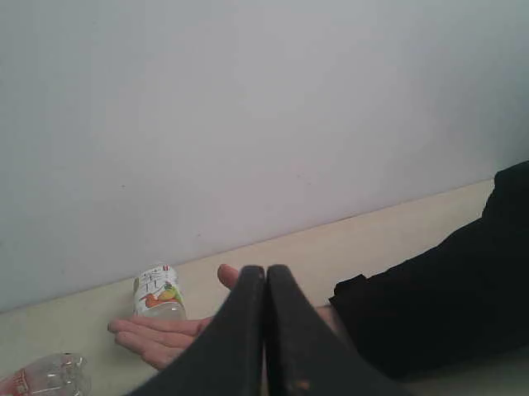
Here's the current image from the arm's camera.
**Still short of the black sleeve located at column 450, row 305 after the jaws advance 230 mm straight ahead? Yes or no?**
no

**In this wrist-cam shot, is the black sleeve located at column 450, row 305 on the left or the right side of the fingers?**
right

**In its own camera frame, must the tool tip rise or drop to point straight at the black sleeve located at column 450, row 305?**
down

